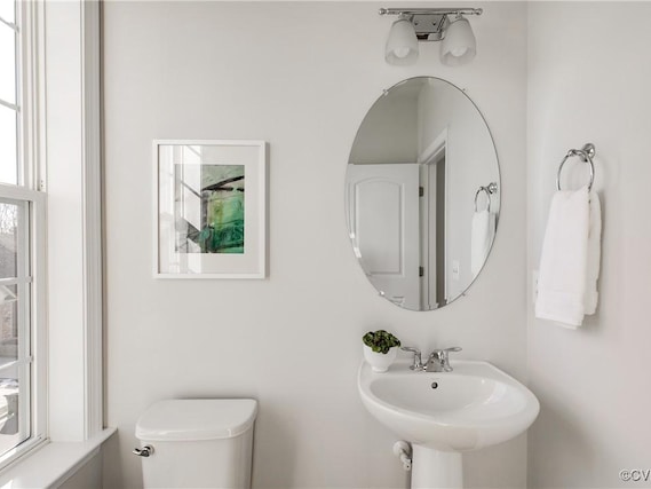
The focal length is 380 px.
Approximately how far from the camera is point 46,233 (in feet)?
4.59

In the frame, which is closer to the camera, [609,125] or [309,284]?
[609,125]

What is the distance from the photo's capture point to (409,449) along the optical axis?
4.75 feet

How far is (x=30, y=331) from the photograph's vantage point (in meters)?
1.37

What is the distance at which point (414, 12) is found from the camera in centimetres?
139

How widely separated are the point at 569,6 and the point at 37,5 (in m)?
1.85

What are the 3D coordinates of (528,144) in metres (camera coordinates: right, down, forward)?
(0.80, -0.39, 1.51)

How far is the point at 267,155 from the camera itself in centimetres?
150

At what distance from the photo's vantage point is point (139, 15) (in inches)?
58.6

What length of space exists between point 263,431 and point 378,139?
1.23m

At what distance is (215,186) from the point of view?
58.7 inches

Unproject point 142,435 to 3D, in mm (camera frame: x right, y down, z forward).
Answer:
(-602, 628, 1262)

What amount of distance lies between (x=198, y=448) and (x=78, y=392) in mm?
527

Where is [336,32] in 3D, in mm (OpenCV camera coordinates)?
(45, -825, 1497)

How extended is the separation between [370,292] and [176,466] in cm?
90

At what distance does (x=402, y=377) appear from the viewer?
4.56 ft

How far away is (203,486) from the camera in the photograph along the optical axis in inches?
50.5

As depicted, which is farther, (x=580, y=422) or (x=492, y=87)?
(x=492, y=87)

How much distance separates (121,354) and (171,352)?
0.63 ft

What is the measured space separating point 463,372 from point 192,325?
1049 mm

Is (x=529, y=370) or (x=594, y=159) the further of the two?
(x=529, y=370)
